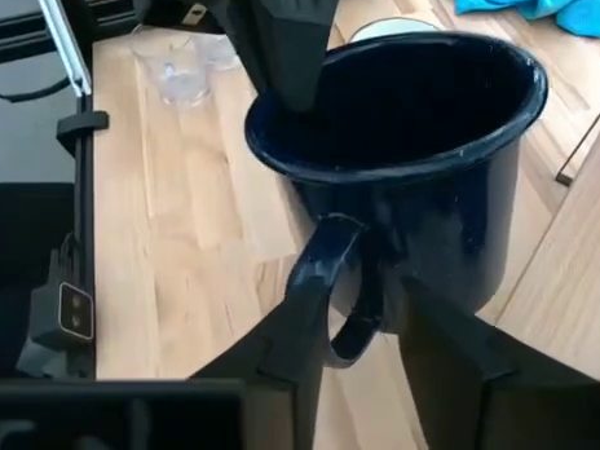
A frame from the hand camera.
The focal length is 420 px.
A caption banner slides in from one edge of the photo. From which edge, top or bottom, must it come to cover the handle @ (339, 247) before the dark mug @ (411, 135)?
Answer:
bottom
To get rid of the dark mug @ (411, 135) with a single half-width crop, which side should I cut away, right or left?
Answer:
right
If the items were listed from top to bottom as they appear in the image, would the handle @ (339, 247) come after the dark mug @ (411, 135)?
Answer:
yes
In a depth map where nearer surfaces are rendered brighter, which of the dark mug @ (411, 135) or the handle @ (339, 247) would appear brighter?
Answer:
the handle
